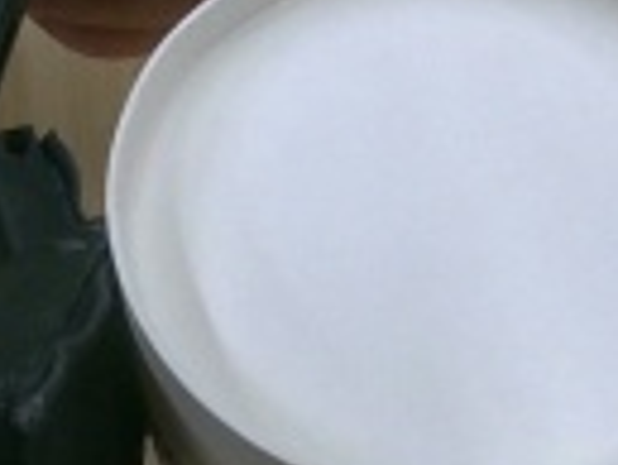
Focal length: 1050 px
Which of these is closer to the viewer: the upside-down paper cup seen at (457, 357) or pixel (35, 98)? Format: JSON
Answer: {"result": "upside-down paper cup seen at (457, 357)"}
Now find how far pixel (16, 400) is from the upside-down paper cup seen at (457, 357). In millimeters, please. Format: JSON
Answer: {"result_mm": 31}
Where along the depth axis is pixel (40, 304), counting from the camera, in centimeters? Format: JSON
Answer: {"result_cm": 8.0}
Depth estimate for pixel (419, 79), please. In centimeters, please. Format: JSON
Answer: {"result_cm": 9.0}
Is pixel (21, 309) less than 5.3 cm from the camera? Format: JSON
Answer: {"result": false}
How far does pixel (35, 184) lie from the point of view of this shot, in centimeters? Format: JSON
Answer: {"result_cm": 12.9}
